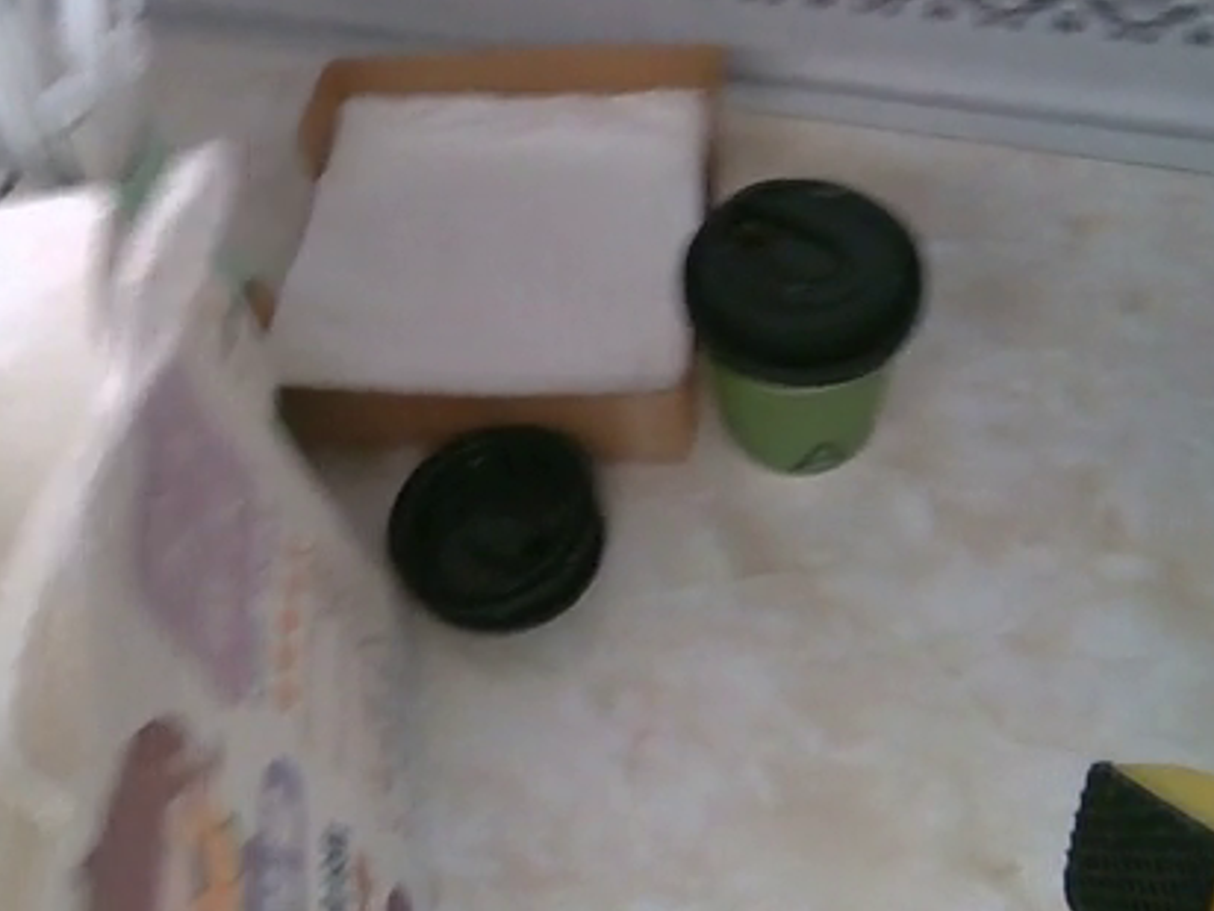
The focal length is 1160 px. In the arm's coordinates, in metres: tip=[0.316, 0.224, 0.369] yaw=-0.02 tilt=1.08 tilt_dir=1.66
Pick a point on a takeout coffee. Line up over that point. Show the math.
Takeout coffee: at (802, 361)
Going straight down, the gripper lands: below the image
Offset right in the image ≈ 0.053 m
Offset up in the image ≈ 0.213 m
Image right, in the arm's axes = (cos(yaw), sin(yaw)) = (cos(-0.02), sin(-0.02)) = (1.000, -0.020)
Image up, in the arm's axes = (-sin(yaw), cos(yaw)) = (0.020, 1.000)
Move = offset right × image right + offset up × image up = 0.053 × (1.000, -0.020) + 0.213 × (0.020, 1.000) = (0.057, 0.212) m
Goal = tip + move = (0.316, 0.224) + (0.057, 0.212) = (0.373, 0.436) m
Distance to move = √(0.057² + 0.212²) = 0.220 m
Lined up before moving (within 0.02 m)? 0.220 ≥ 0.02, so no
